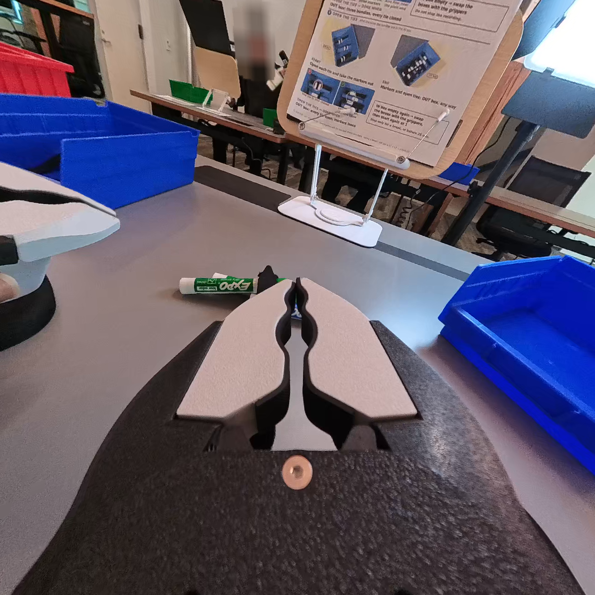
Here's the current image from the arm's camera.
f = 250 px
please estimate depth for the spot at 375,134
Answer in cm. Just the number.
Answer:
43.0
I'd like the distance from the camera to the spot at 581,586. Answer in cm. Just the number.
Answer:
16.3
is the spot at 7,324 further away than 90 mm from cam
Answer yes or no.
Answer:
yes
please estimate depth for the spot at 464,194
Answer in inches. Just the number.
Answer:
56.7
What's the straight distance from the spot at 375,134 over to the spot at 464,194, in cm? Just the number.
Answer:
134.6
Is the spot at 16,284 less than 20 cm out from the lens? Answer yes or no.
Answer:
yes
